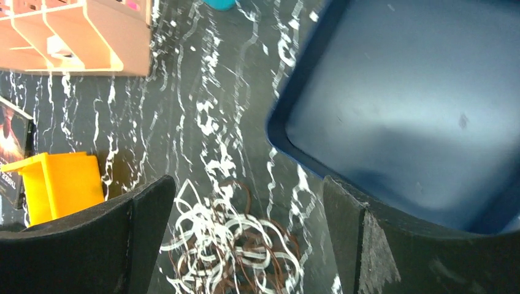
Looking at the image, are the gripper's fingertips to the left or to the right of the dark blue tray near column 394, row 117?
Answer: left
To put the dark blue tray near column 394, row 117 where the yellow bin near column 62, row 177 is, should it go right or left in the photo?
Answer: left
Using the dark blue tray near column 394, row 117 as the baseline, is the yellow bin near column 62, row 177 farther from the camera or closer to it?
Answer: farther
